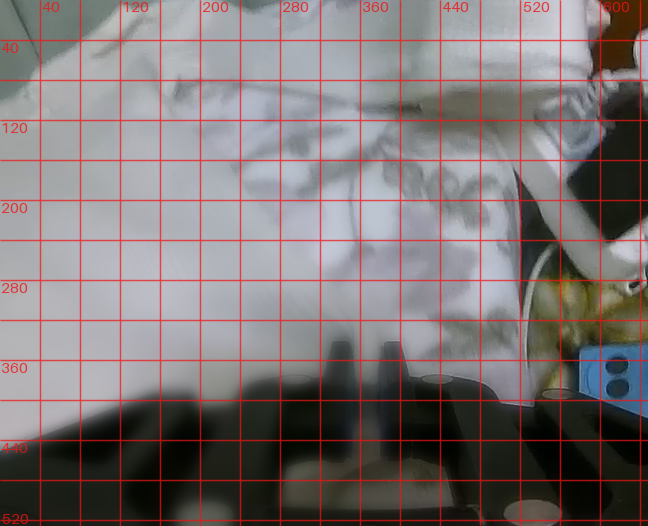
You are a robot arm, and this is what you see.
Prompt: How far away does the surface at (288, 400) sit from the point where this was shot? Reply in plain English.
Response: The depth is 0.097 m.

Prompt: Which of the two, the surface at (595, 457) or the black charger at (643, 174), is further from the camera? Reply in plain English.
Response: My answer is the black charger at (643, 174).

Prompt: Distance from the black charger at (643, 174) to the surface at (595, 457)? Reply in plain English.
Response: My estimate is 0.177 m.

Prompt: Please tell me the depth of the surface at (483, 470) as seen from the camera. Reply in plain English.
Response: Roughly 0.066 m from the viewpoint.

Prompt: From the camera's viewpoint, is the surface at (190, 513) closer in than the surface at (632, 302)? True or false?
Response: True

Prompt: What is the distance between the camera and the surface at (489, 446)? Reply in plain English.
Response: Depth: 0.072 m.

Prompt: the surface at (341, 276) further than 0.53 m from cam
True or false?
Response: False

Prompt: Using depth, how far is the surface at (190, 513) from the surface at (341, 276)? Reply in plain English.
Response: Just about 0.166 m.

